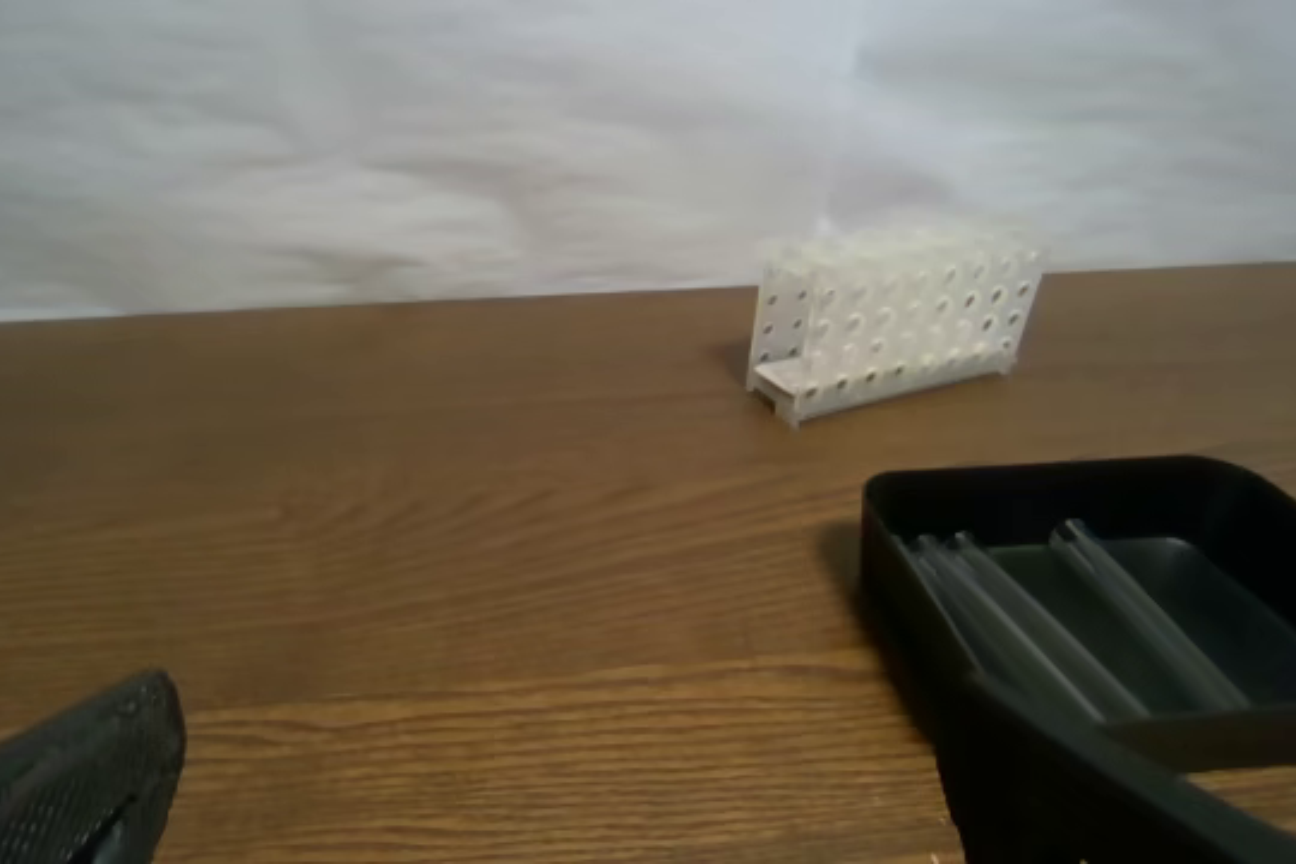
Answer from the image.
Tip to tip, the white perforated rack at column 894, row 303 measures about 17.0 centimetres.
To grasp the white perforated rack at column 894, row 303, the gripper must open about 9.8 centimetres.
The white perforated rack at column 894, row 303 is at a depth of 43.7 centimetres.
